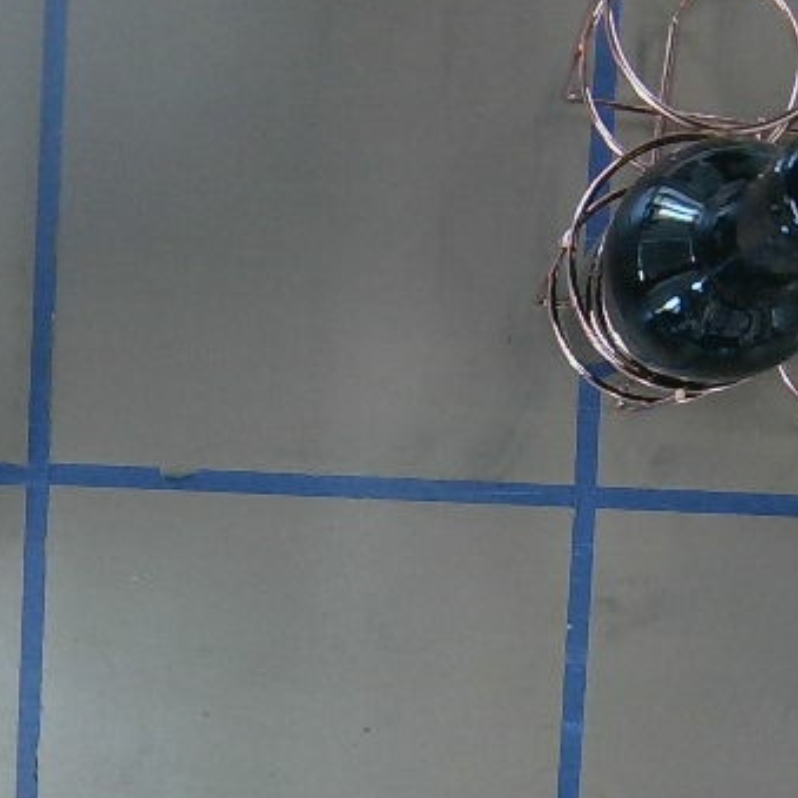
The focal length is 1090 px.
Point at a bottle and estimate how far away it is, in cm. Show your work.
Location: (730, 241)
Edge pixels: (740, 139), (773, 365)
Apparent span = sqrt((773 - 740)^2 + (365 - 139)^2) = 228 px
True span ≈ 6.5 cm
Distance = focal length * true span / apparent span = 1090 * 6.5 / 228 = 31.1 cm
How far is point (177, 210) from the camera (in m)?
0.482
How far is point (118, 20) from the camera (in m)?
0.478
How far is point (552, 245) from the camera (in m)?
0.483
